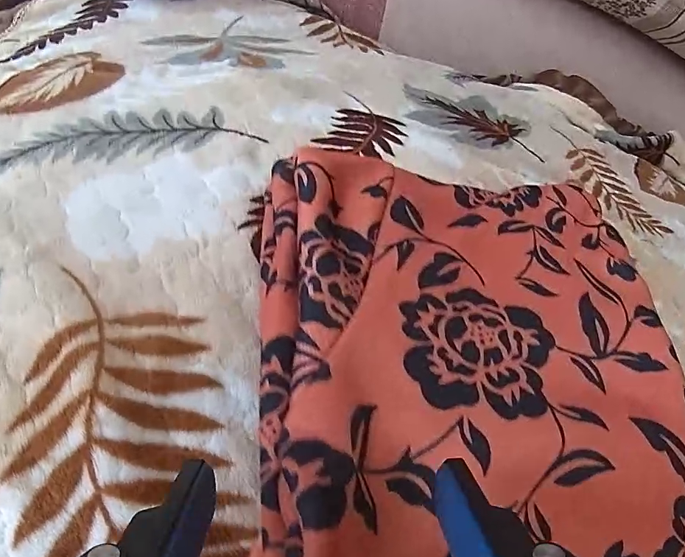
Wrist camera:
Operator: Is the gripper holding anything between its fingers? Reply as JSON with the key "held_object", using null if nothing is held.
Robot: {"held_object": null}
Operator: In terms of distance from the camera, by what margin does pixel column 450, row 175 exceed pixel column 513, row 379? A rough figure will do.
Robot: Approximately 16 cm.
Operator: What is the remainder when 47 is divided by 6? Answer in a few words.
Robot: The remainder is 5
Operator: For the log: distance between pixel column 513, row 379 and the folded orange floral garment at column 470, row 360? A rough figure will do.
Robot: roughly 2 cm
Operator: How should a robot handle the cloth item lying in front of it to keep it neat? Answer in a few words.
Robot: Grip gently, keeping the folds together
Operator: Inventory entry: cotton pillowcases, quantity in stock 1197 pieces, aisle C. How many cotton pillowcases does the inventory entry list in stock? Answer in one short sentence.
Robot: The entry lists 1197 pieces in stock.
Operator: What's the camera's distance to the folded orange floral garment at column 470, row 360? A rough figure will do.
Robot: Maybe 19 cm.
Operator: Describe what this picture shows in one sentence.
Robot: A folded orange cloth item with dark floral print lies on a cream blanket patterned with leaves, with two gripper fingers visible at the bottom edge.
